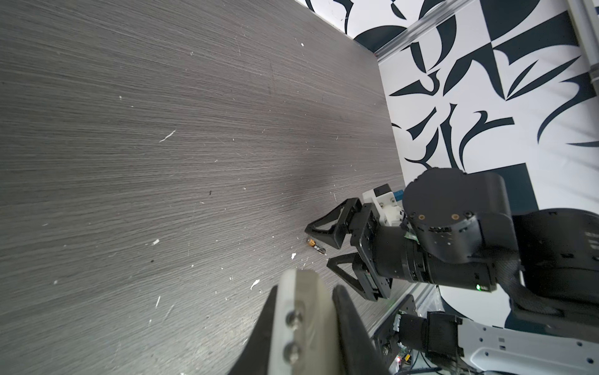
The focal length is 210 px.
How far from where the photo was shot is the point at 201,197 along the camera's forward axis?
26.9 centimetres

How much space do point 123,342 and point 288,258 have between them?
204 mm

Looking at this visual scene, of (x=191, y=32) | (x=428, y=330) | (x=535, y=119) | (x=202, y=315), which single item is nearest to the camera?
(x=202, y=315)

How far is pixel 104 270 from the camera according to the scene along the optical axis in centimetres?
19.9

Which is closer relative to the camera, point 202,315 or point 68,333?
point 68,333

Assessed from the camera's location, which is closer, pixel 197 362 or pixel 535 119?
pixel 197 362

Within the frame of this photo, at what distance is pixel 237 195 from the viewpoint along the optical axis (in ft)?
0.992

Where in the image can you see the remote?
(301,312)

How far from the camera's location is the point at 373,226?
26.2cm

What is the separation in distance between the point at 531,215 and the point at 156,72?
0.423 metres

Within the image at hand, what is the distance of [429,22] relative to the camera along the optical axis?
675 mm

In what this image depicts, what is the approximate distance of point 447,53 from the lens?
65.8 centimetres

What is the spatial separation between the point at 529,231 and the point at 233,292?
31.7 cm

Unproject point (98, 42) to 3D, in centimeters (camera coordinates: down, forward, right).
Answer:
(-13.9, 22.9, -22.8)

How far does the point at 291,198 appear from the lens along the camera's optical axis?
0.370 m

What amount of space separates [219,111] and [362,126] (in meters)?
0.405

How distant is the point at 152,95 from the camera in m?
0.253

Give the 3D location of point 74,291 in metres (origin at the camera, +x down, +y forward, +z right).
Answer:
(0.093, 0.185, -0.205)
